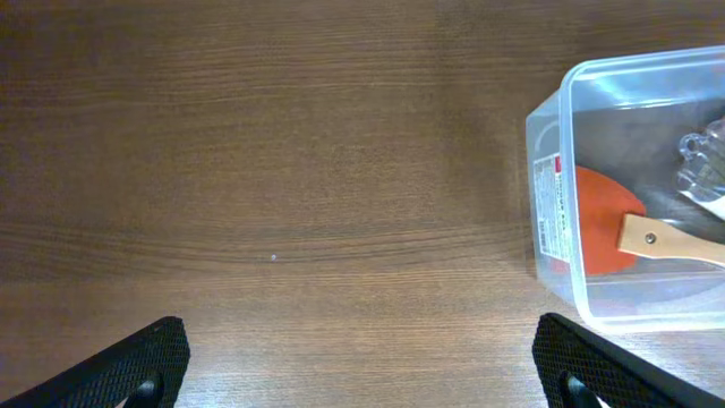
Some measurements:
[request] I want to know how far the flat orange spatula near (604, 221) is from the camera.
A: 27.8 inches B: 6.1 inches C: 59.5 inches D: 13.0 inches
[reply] D
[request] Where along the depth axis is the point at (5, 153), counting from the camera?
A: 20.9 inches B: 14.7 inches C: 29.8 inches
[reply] B
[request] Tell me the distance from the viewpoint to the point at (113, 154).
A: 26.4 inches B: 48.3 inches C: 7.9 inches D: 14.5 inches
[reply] D
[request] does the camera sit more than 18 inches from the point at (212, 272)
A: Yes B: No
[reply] B
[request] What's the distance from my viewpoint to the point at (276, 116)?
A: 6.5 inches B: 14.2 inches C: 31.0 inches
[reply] B
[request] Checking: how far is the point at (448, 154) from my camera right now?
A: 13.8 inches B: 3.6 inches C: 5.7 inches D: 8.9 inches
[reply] A
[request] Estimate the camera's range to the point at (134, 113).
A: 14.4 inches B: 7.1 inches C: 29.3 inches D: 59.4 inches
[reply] A
